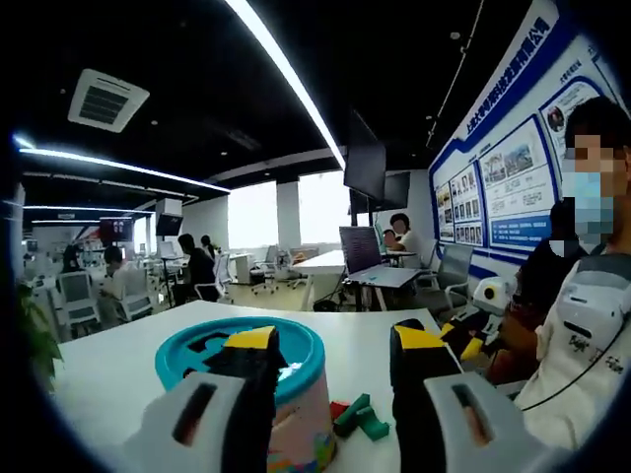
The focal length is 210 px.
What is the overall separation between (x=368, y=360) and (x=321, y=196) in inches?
180.27

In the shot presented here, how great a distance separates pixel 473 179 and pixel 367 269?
215.9 centimetres

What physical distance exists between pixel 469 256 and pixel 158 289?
5.11m

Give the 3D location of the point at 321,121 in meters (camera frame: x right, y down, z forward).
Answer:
(-0.099, -1.503, 2.359)

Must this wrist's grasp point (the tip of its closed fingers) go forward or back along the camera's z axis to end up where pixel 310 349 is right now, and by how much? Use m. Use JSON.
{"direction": "forward", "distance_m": 0.079}

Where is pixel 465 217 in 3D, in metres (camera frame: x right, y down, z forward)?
(1.945, -0.307, 2.490)

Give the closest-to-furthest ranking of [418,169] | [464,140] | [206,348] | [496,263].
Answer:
[206,348] → [496,263] → [464,140] → [418,169]

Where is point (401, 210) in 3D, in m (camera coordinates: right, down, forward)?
(1.579, -0.622, 4.322)

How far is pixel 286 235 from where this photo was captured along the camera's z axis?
5012 millimetres

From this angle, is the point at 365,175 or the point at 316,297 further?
the point at 316,297

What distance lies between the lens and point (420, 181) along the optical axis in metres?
4.24

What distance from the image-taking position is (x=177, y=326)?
59.6cm

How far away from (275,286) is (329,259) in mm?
2025

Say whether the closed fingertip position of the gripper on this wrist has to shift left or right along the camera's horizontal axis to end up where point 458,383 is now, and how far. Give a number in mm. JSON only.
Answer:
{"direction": "right", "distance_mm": 46}

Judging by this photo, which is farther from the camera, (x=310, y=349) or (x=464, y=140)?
(x=464, y=140)

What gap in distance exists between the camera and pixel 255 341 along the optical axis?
90mm

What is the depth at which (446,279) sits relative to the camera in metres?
1.80

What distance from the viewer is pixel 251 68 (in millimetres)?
1539

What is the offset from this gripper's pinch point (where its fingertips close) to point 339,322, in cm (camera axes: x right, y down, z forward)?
(3.9, 25.3, 58.2)

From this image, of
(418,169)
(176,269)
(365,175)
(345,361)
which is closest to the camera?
(345,361)

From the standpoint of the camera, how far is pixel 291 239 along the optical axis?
498.2cm

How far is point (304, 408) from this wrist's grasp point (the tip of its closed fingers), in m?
0.10

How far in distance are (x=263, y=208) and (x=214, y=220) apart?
168.8cm

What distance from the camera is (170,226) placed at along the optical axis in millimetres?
2491

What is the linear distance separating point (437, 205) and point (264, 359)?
439.9 centimetres

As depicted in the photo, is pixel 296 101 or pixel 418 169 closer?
pixel 296 101

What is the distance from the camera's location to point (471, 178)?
7.058ft
